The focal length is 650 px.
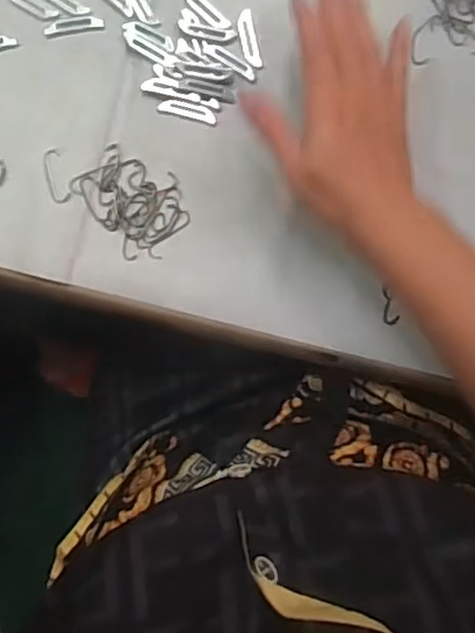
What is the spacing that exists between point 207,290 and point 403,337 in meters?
0.139

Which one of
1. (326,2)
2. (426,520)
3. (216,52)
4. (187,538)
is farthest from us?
(216,52)

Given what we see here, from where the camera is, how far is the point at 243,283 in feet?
1.488

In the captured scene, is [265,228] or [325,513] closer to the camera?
[325,513]

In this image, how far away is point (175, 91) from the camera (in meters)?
0.441

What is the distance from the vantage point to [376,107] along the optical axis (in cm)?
38.4

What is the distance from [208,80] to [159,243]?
11.8 centimetres

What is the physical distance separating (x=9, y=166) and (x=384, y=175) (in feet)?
0.853

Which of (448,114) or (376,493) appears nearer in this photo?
(376,493)

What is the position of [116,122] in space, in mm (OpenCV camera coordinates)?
(-85, -137, 448)

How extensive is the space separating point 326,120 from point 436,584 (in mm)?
247

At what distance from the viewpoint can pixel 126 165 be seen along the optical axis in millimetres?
449

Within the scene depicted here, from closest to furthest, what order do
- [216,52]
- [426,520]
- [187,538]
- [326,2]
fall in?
[426,520]
[187,538]
[326,2]
[216,52]

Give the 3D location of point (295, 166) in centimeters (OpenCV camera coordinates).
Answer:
(3.5, -9.0, 38.4)

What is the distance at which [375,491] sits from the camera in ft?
1.051

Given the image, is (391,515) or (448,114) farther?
(448,114)

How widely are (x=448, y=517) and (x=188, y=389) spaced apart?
0.303 m

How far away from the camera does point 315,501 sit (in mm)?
326

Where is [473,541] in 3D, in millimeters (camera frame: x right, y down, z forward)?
(101, 96, 292)

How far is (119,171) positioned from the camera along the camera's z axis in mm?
450

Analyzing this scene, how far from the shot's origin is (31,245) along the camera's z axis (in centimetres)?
45.6

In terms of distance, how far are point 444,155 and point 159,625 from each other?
340 millimetres

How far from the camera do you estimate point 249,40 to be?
1.456ft
